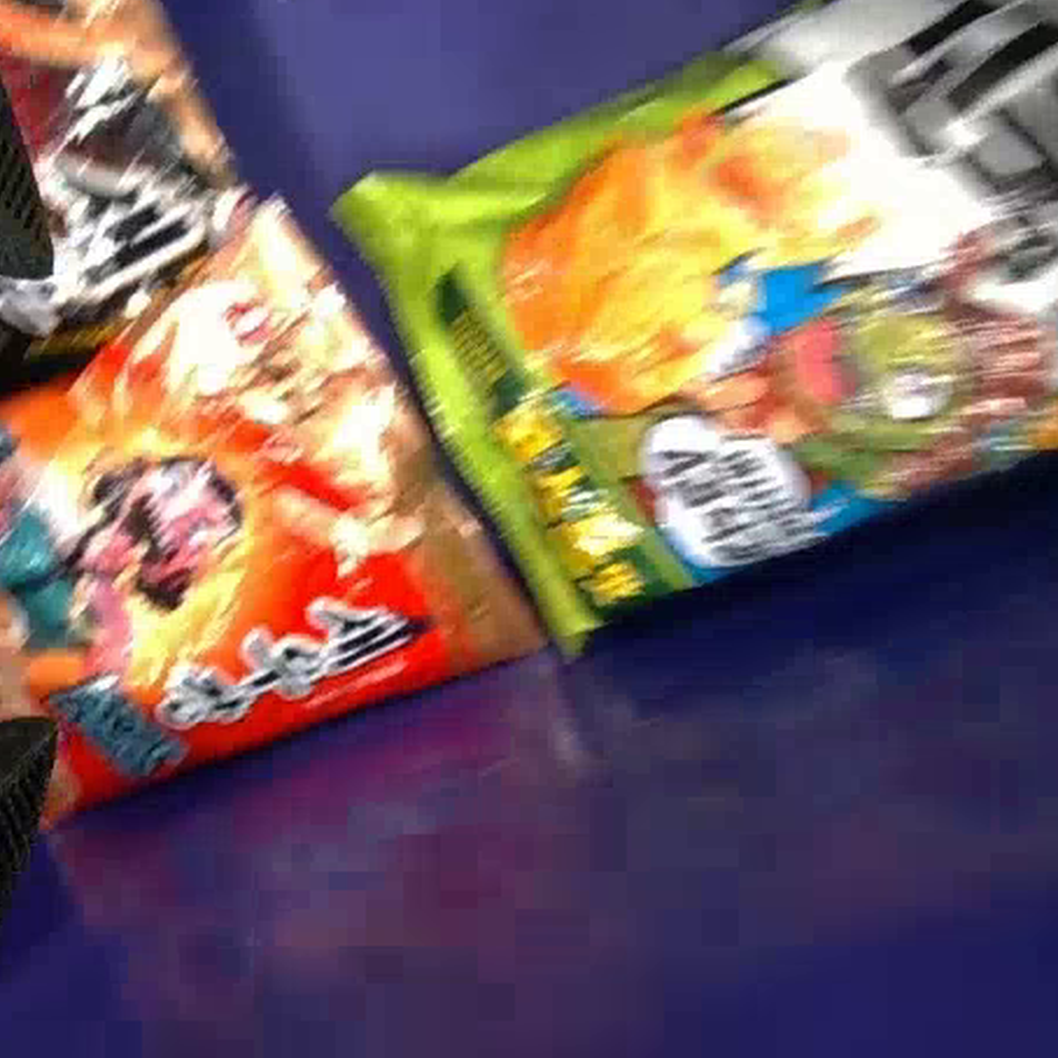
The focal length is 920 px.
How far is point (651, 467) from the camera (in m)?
0.259
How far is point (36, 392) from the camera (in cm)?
30.8
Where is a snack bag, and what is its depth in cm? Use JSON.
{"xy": [819, 278], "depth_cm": 23.8}
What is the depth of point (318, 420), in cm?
29.0
